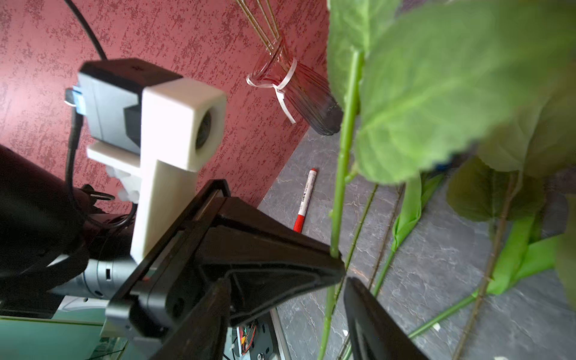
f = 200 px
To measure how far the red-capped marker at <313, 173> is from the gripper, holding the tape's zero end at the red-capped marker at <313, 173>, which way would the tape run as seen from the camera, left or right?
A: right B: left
B
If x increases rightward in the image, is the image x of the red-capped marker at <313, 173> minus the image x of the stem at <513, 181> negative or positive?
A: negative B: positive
A
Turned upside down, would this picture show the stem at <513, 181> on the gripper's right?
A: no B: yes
A
